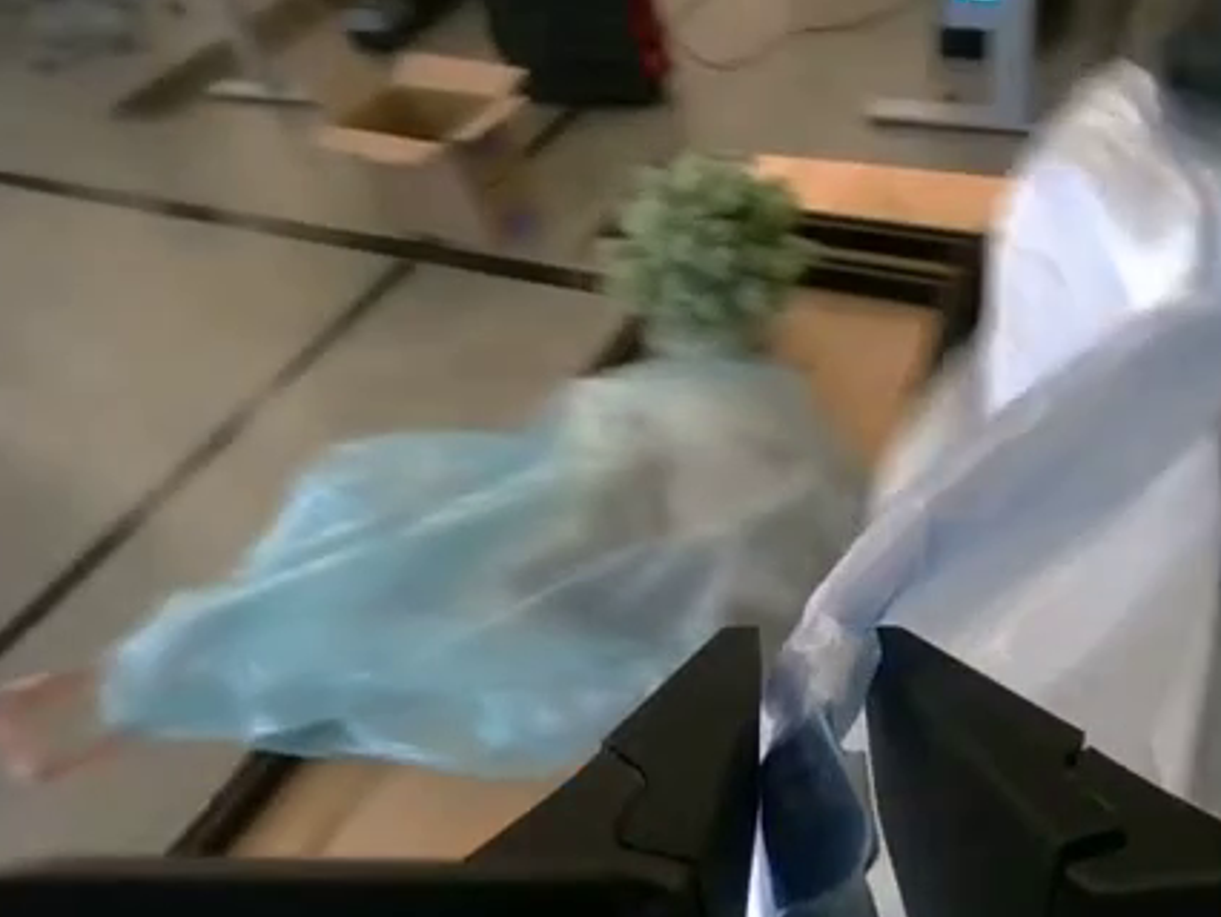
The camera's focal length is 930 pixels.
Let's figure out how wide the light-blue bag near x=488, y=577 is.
20.3 centimetres
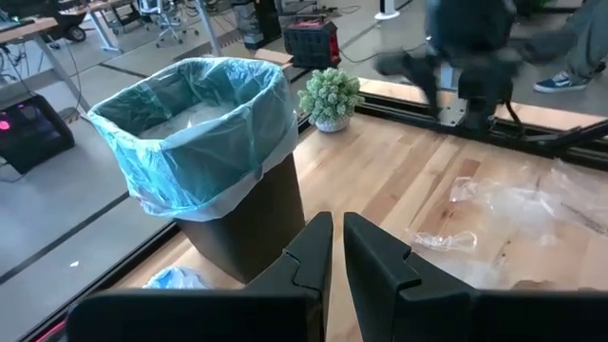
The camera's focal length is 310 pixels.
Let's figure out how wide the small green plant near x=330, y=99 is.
13.3 centimetres
